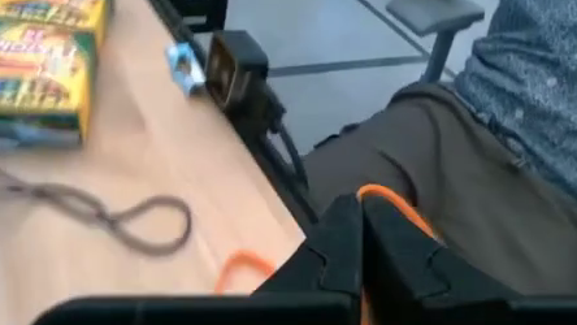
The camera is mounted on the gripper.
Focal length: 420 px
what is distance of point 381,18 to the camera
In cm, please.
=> Looks like 265.6 centimetres.
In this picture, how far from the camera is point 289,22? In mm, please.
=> That's 2306 millimetres.
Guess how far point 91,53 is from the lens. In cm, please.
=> 31.0 centimetres.
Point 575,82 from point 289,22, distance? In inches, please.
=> My estimate is 77.2 inches.
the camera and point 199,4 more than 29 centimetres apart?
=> yep
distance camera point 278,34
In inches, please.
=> The depth is 85.7 inches.
